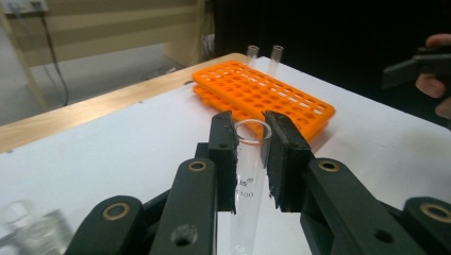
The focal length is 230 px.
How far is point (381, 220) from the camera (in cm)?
5.2
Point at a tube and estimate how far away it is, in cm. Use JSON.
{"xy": [249, 186], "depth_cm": 10.0}
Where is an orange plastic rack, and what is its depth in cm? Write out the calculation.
Position in the image: (234, 87)
Endpoints: (197, 72), (320, 130)
Size in the image = √((320 - 197)² + (130 - 72)²) = 136 px
Real size ≈ 24.6 cm
Depth = focal length × real size / size in the image = 230 × 24.6 / 136 = 41.6 cm
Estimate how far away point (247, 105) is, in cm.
36.7
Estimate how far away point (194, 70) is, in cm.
60.6
